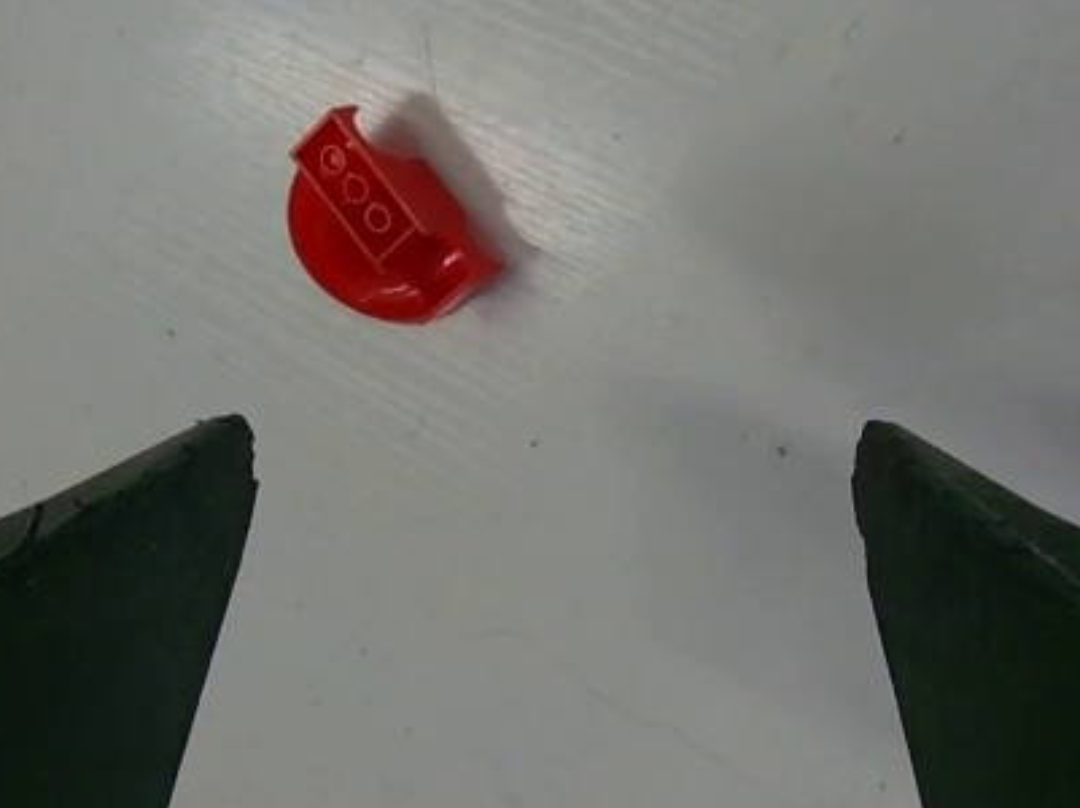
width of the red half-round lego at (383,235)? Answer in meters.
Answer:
0.050
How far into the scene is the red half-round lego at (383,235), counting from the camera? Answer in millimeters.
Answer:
231
